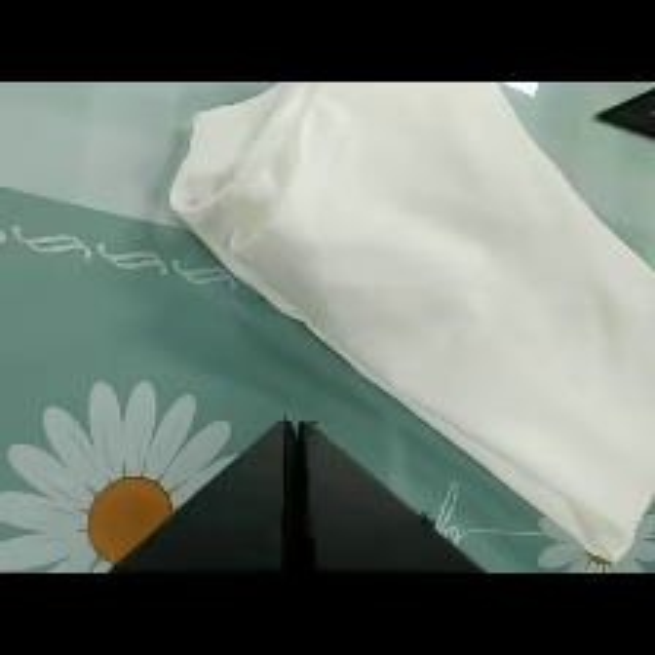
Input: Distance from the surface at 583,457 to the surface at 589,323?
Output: It's about 8.7 cm.
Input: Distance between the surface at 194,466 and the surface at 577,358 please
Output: Roughly 26.3 cm in a straight line.
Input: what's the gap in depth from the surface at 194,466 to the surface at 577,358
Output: The surface at 577,358 is 12.9 cm farther back.
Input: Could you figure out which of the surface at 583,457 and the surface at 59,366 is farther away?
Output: The surface at 583,457 is deeper.
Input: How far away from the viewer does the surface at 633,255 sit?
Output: I'd estimate 47.4 cm.
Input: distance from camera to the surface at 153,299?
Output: 31.7 cm or so.
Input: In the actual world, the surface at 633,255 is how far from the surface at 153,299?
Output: Estimated: 33.2 cm.
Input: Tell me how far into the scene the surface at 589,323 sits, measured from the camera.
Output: Roughly 45.6 cm.
